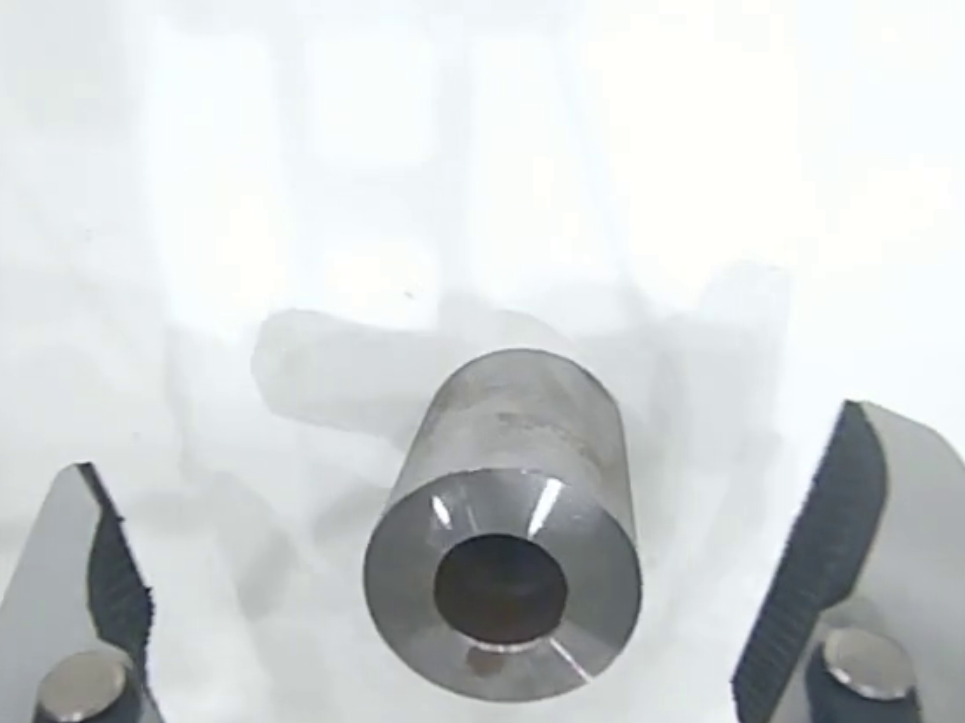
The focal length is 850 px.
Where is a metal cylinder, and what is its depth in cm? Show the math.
Pixel: (506, 546)
Edges: (377, 525), (633, 525)
Apparent size = 633 - 377 = 256 px
Real size ≈ 3.3 cm
Depth = focal length × real size / apparent size = 850 × 3.3 / 256 = 11.0 cm
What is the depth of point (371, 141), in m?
0.139
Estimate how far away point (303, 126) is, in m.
0.139
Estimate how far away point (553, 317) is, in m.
0.147
